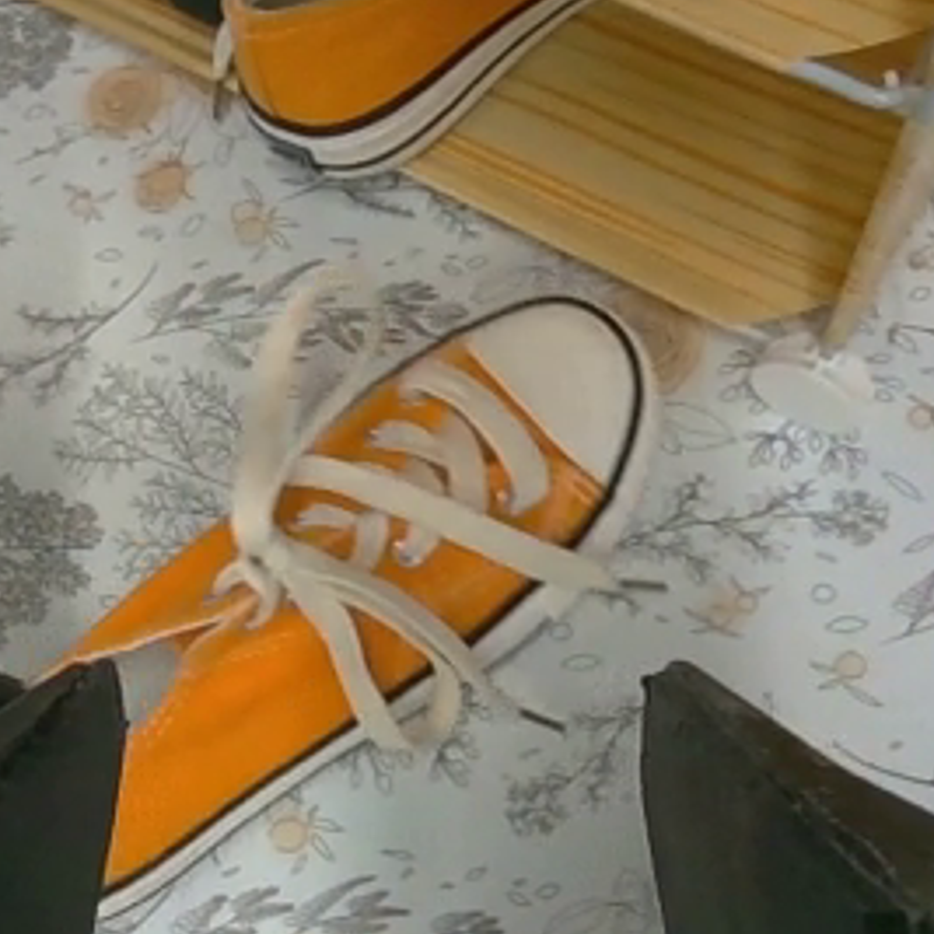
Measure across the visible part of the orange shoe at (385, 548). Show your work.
Real size ≈ 19.7 cm
Endpoints: (190, 863), (539, 301)
Size in the image = √((539 − 190)² + (863 − 301)²) = 662 px
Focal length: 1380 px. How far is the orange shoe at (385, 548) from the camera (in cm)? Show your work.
Distance from the camera = focal length × real size / size in the image = 1380 × 19.7 / 662 = 41.1 cm
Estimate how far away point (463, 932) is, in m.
0.40
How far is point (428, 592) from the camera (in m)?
0.38
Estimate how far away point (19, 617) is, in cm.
44.4
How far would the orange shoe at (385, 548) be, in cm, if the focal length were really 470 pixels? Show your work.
Distance from the camera = focal length × real size / size in the image = 470 × 19.7 / 662 = 14.0 cm
